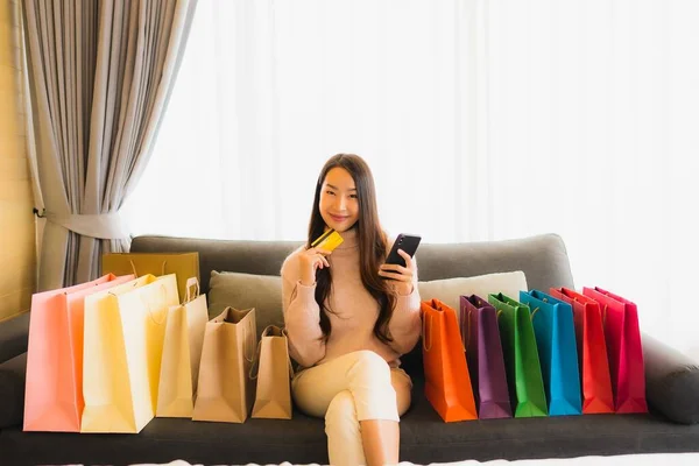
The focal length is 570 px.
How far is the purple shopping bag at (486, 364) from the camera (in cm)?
166.7
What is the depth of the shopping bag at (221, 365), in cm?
165.5
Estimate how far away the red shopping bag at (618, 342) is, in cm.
166.0
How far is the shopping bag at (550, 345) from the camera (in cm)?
166.8
